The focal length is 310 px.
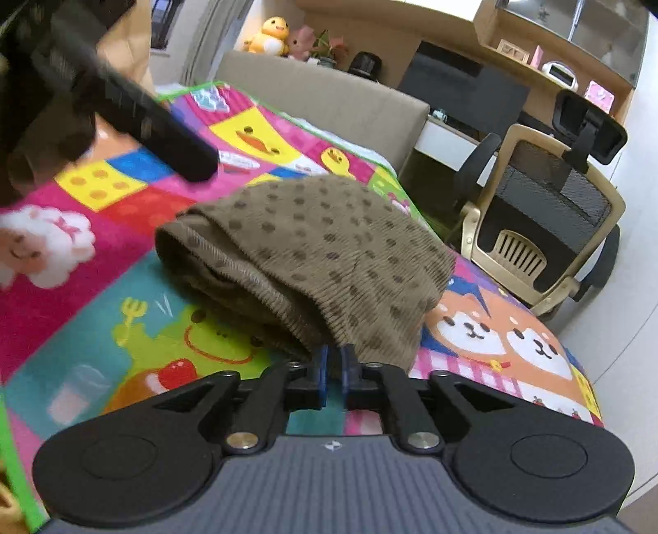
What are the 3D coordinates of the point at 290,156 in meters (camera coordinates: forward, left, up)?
(0.698, 0.107, 0.300)

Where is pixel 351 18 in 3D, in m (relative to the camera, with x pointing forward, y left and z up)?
(1.529, -0.113, 1.784)

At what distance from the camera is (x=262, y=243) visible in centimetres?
20.0

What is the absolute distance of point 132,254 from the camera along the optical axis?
0.214 metres

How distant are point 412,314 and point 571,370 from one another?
359mm

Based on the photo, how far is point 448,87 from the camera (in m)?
1.369

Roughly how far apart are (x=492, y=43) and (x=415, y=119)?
84.5 centimetres

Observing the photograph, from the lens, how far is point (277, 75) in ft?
4.698

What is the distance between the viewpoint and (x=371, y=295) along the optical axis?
20.9cm

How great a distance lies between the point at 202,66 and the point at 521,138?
8.139ft

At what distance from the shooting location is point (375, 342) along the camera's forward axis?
0.630ft

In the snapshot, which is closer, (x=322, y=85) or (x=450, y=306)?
(x=450, y=306)

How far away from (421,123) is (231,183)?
111.9 cm

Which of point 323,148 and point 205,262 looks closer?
point 205,262

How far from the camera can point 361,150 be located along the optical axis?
1.248 meters

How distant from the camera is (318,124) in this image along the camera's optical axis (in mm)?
1397

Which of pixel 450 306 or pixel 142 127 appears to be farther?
pixel 450 306

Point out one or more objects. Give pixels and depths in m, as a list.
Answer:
- dark blurred bar (140, 111): 0.093 m
